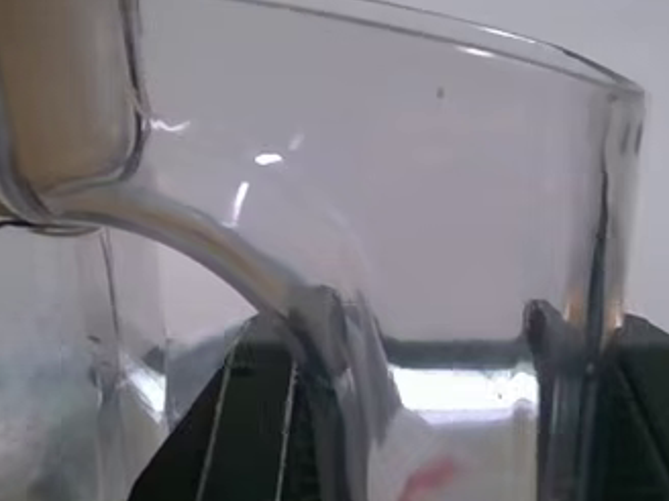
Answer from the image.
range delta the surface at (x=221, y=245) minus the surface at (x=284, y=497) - 1.3 inches.
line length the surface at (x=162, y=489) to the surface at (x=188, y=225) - 1.6 inches.
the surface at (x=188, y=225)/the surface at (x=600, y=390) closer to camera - The surface at (x=600, y=390).
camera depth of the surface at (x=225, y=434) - 2.8 inches.
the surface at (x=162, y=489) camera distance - 2.6 inches.
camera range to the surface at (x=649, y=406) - 2.9 inches.
